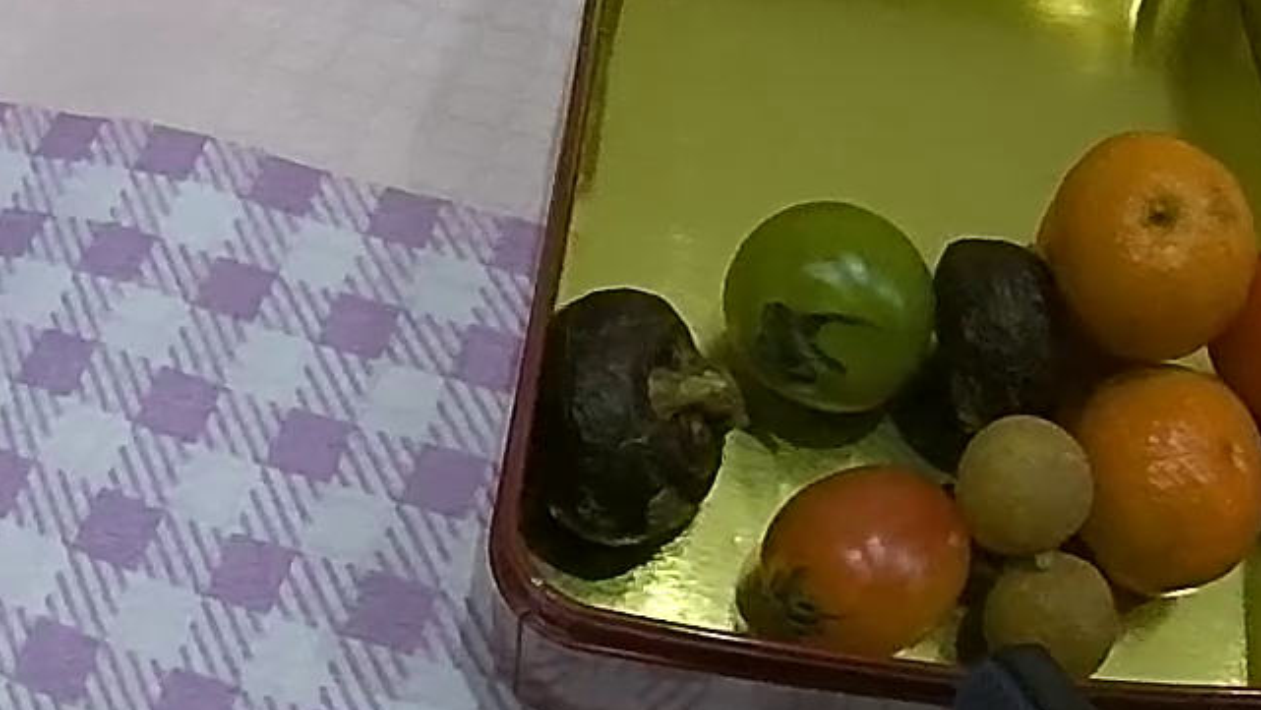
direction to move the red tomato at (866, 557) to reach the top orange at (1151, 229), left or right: right
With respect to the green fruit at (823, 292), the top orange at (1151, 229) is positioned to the right in the frame.
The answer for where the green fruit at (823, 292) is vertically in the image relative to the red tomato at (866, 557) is up.
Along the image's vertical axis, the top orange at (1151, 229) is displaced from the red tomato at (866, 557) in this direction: up.
